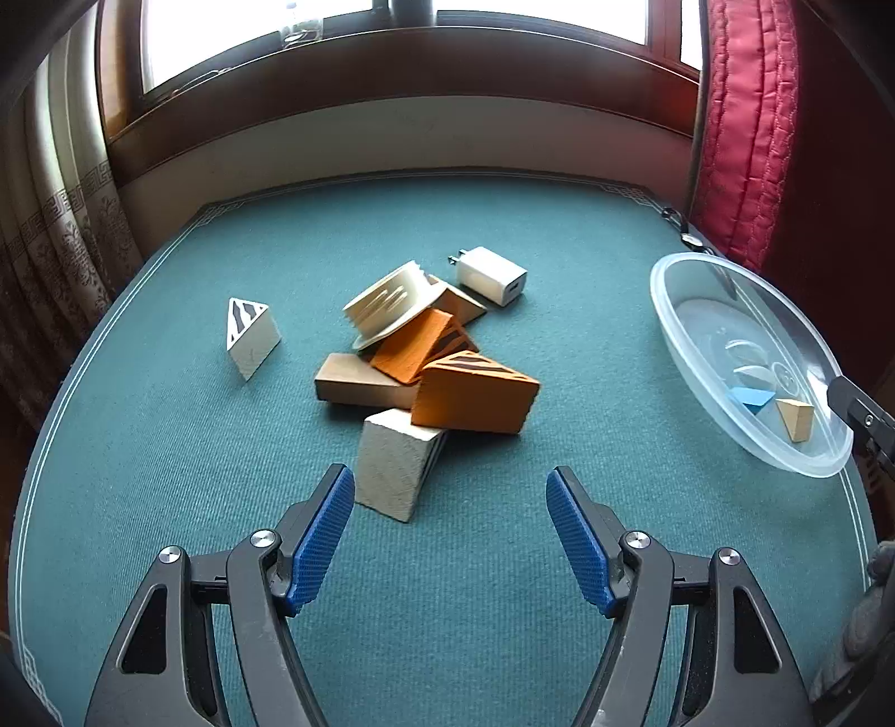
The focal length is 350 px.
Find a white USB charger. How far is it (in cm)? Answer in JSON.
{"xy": [492, 275], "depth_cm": 22.5}
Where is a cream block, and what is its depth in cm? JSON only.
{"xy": [391, 464], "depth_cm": 14.2}
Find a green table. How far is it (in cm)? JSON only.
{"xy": [168, 475], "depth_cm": 14.9}
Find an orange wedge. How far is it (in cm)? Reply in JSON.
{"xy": [475, 397], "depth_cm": 15.4}
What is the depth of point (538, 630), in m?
0.111
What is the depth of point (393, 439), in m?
0.141
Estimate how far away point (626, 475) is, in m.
0.155
